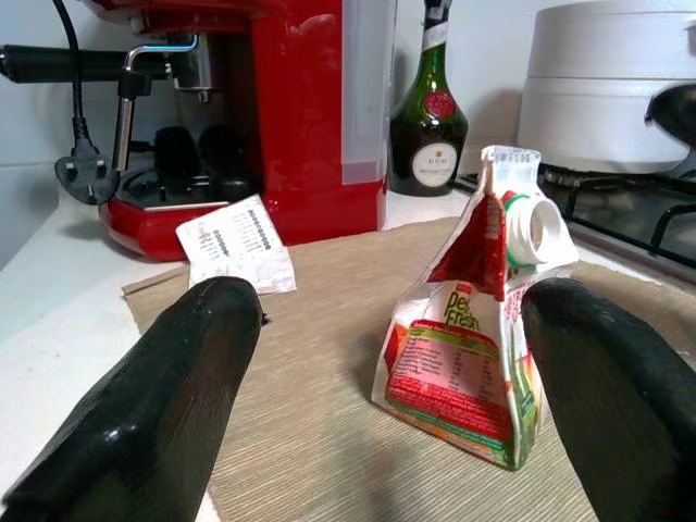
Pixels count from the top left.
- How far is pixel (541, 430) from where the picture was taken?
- 7.7in.
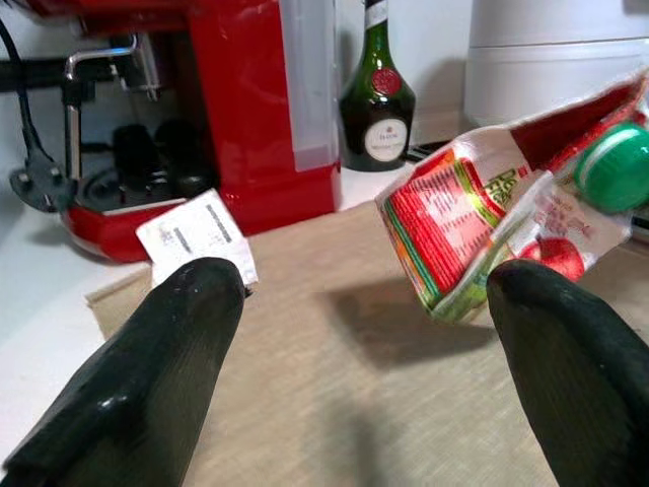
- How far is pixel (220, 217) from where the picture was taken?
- 14.3in.
